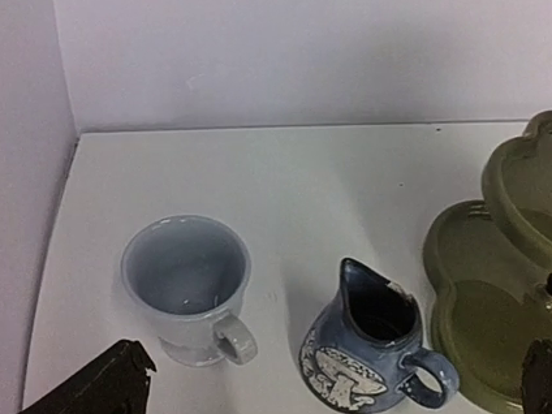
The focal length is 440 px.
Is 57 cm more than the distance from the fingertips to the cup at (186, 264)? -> yes
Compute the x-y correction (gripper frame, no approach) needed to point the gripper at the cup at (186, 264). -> 11.3 cm to the left and 12.7 cm down
